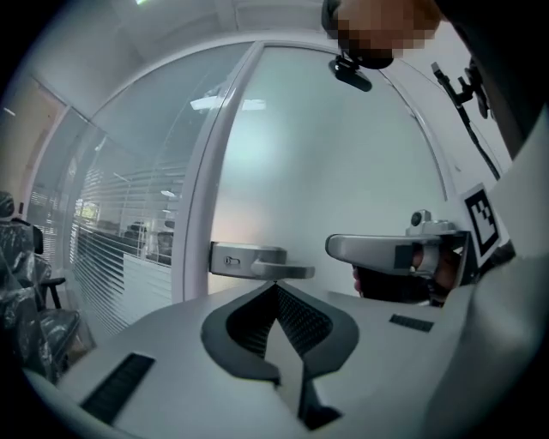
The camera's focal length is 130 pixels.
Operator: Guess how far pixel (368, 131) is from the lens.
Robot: about 0.800 m
